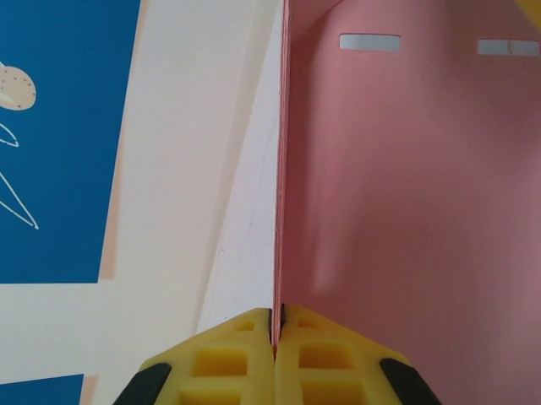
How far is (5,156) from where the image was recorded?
0.973ft

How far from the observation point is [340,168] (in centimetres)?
16.2

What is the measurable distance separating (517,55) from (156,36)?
29.1cm

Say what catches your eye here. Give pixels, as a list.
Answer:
- thin upright card (280,202)

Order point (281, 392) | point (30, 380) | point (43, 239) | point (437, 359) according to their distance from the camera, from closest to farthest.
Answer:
point (281, 392)
point (437, 359)
point (43, 239)
point (30, 380)

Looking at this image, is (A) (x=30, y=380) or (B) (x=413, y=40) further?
(A) (x=30, y=380)

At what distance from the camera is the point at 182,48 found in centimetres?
32.6

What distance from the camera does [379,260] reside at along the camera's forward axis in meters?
0.15

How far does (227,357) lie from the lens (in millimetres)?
73

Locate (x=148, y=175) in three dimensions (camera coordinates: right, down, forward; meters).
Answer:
(-0.131, -0.028, 0.353)

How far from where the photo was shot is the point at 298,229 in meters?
0.16

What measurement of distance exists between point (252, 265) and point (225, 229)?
82mm

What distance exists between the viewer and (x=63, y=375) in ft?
1.27

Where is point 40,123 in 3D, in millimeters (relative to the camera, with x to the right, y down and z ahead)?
(-210, -71, 299)

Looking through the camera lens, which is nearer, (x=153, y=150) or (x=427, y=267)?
(x=427, y=267)

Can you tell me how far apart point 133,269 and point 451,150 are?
0.35 m

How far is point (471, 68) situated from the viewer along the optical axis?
0.15 m

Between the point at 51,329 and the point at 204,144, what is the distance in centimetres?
26.6
